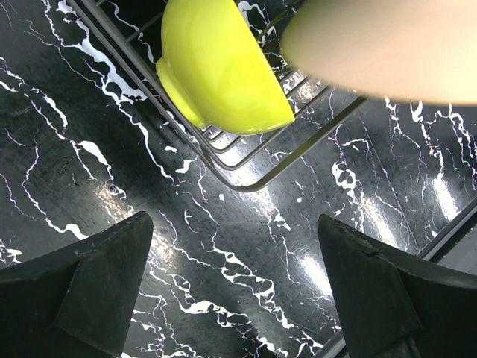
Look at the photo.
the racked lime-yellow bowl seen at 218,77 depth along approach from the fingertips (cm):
5.8
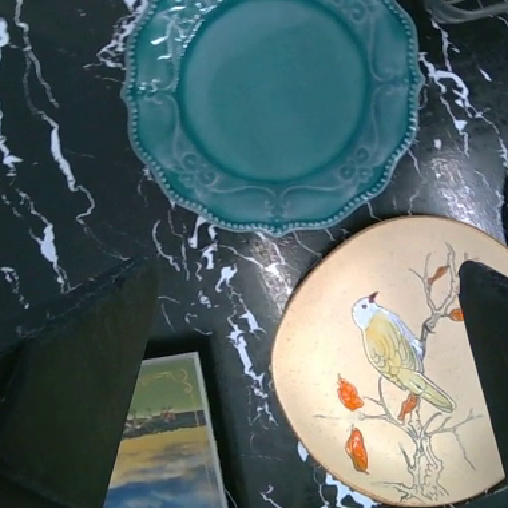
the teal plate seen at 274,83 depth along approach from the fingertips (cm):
22.2
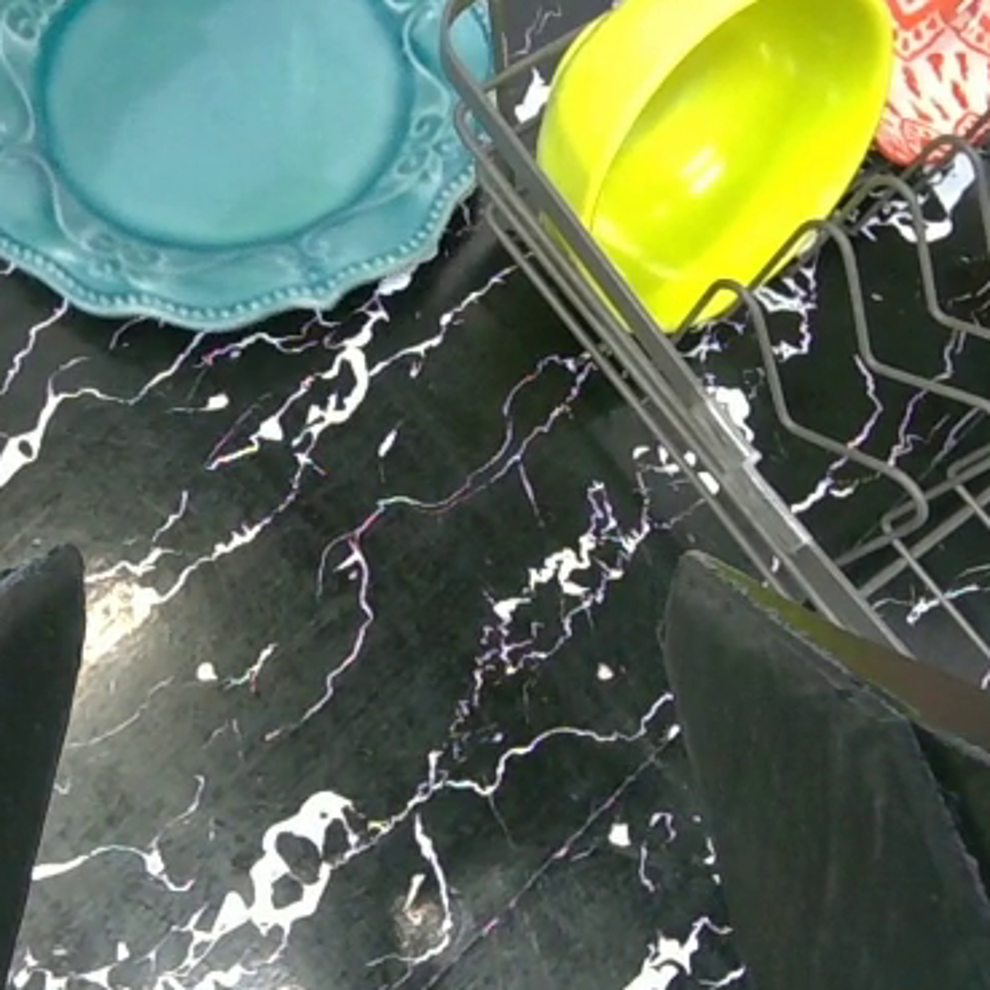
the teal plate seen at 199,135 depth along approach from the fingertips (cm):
25.1
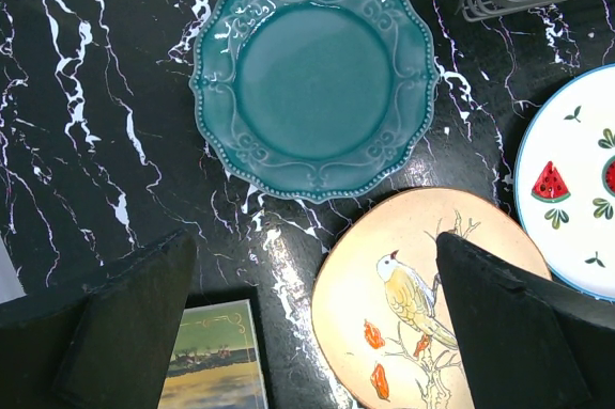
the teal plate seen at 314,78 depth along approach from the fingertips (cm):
22.5
